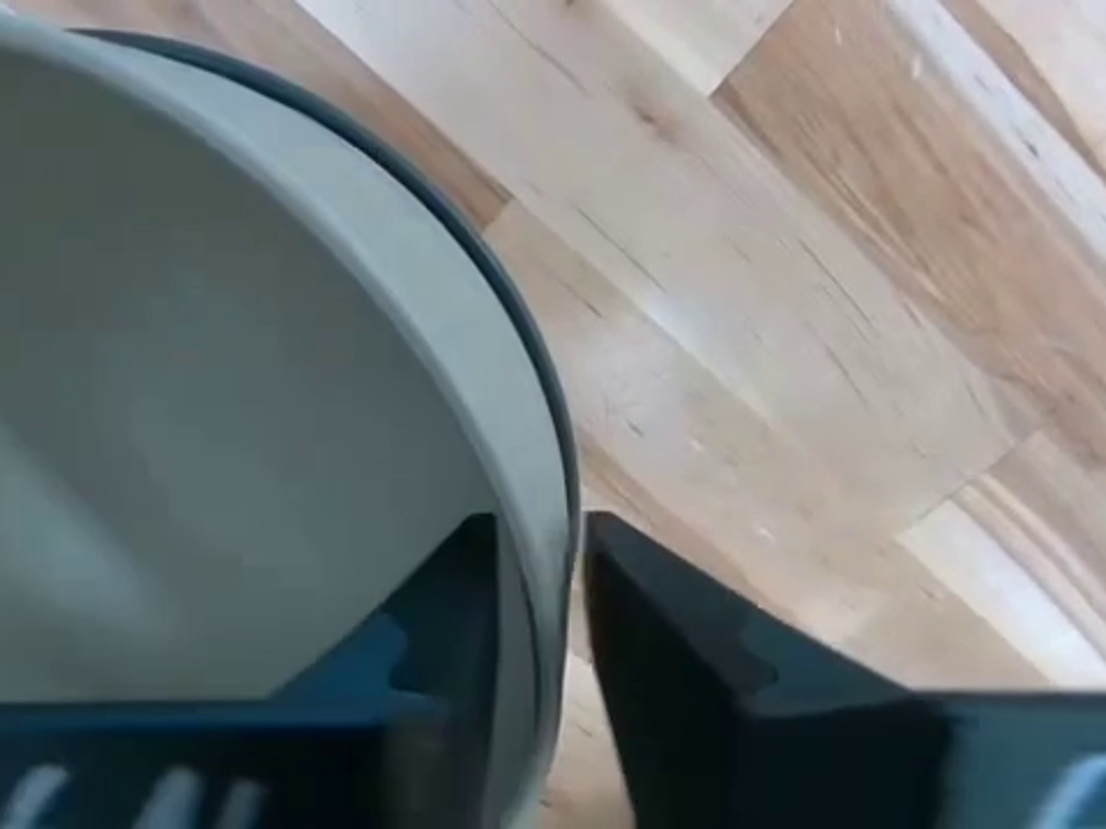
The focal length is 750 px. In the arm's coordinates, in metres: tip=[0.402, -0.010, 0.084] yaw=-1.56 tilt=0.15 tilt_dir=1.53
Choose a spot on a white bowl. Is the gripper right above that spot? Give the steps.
White bowl: at (132, 383)
Spot straight below the gripper: (571, 364)
Gap right in the picture ≈ -0.086 m
Gap up in the picture ≈ 0.009 m, after correcting for the viewing angle (in raw pixels, the point is below the landing spot)
Picture right, in the arm's axes = (cos(yaw), sin(yaw)) = (cos(-1.56), sin(-1.56)) = (0.011, -1.000)
Picture up, in the arm's axes = (-sin(yaw), cos(yaw)) = (1.000, 0.011)
Move = gap right × picture right + gap up × picture up = -0.086 × (0.011, -1.000) + 0.009 × (1.000, 0.011) = (0.008, 0.086) m
Target = tip + move = (0.402, -0.010) + (0.008, 0.086) = (0.410, 0.076) m
Length of the move = √(0.008² + 0.086²) = 0.086 m
Lined up (within 0.02 m)? 0.086 ≥ 0.02, so no
